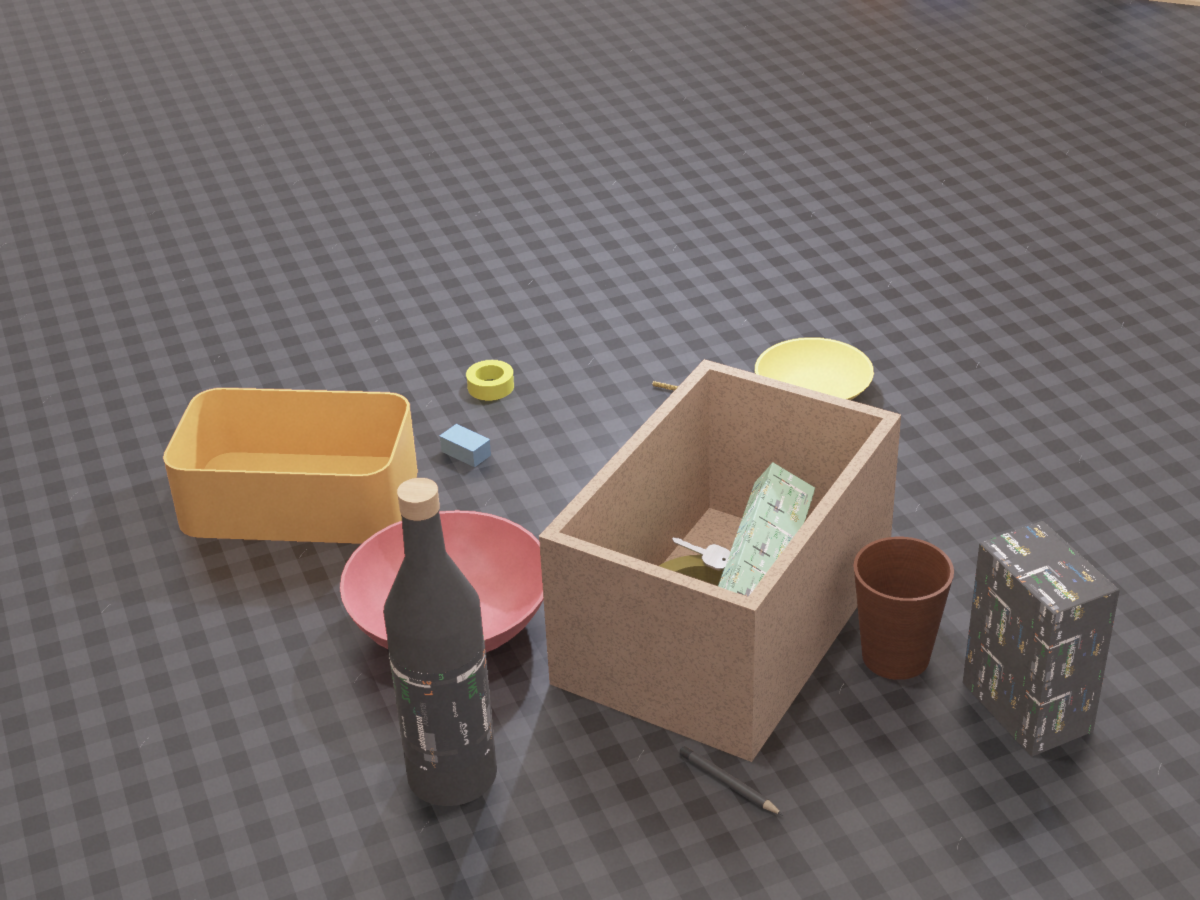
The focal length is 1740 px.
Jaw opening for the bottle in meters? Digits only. 0.07
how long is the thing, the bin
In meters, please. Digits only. 0.25
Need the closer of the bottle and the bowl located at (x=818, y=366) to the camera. bottle
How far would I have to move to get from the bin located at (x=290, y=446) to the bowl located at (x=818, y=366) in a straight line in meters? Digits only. 0.58
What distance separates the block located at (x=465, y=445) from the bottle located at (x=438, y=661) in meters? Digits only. 0.50
